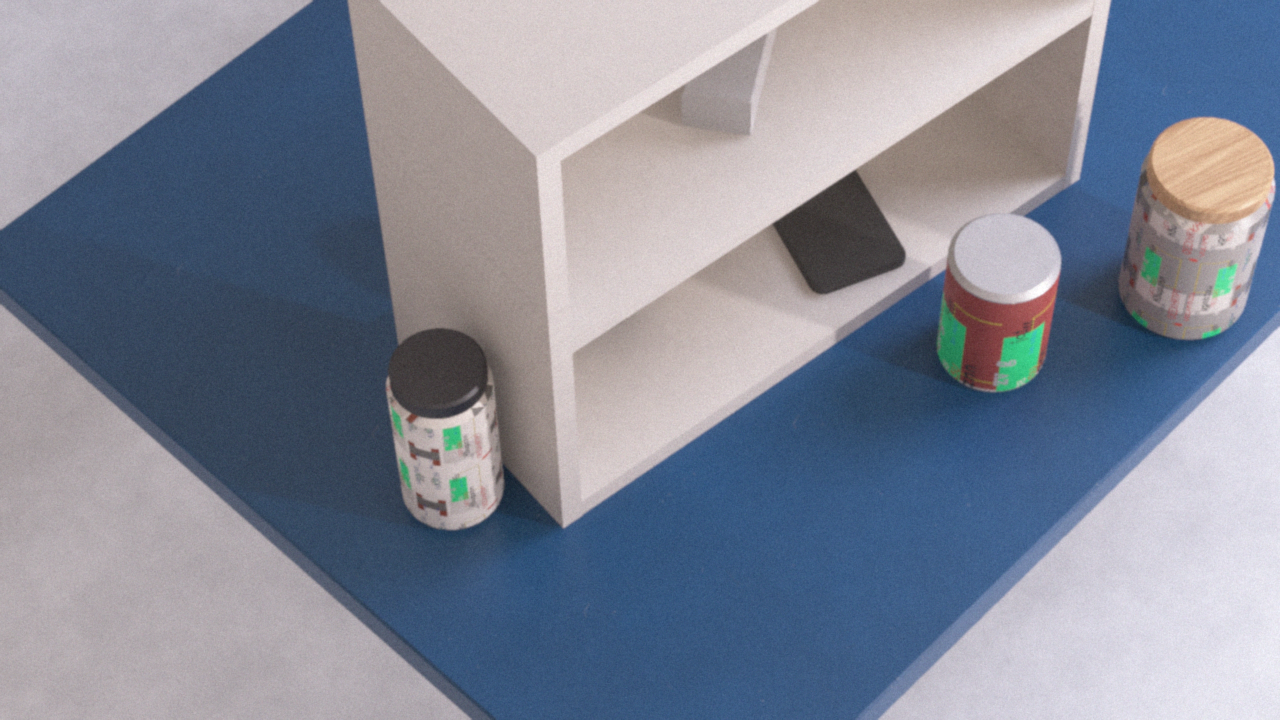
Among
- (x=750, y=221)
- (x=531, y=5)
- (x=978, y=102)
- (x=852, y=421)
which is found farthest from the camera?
(x=978, y=102)

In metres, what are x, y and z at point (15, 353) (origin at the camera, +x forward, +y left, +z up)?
(2.744, 0.602, 0.006)

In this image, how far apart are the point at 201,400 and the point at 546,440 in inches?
10.82

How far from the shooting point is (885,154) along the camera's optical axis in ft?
6.679

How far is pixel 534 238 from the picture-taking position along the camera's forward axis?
163.2 cm

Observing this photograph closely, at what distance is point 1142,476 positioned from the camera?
2.643 m

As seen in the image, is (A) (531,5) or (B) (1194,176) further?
(B) (1194,176)

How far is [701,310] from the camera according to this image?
1959 mm

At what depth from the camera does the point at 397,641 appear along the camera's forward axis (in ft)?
6.039

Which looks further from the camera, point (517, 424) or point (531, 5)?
point (517, 424)

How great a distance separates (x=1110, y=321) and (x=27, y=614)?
1100 millimetres

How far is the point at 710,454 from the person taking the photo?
6.265 ft

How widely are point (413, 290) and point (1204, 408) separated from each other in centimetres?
106.9

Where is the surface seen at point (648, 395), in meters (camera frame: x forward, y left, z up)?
(1.919, -0.006, -0.024)

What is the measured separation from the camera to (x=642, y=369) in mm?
1931

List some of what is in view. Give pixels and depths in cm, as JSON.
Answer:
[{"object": "can", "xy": [998, 301], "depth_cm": 184.7}]

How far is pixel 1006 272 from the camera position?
185.6 cm

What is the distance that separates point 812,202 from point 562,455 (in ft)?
1.011
